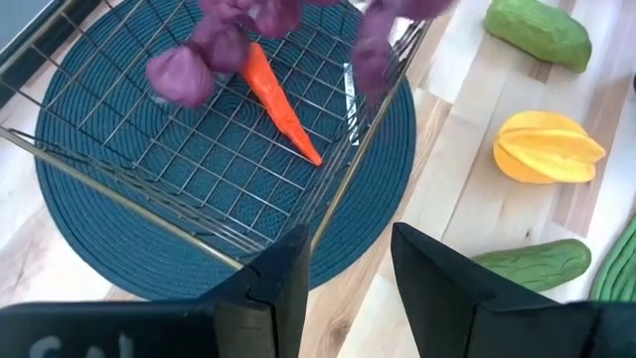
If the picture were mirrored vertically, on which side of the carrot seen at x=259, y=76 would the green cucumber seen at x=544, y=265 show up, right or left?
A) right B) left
A) right
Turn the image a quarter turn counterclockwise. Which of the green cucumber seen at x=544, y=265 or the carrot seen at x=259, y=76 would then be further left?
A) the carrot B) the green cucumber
A) the carrot
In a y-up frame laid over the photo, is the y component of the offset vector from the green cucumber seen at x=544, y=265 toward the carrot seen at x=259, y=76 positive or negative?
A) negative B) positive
B) positive
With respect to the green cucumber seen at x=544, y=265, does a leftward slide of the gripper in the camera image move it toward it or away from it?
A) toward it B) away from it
B) away from it
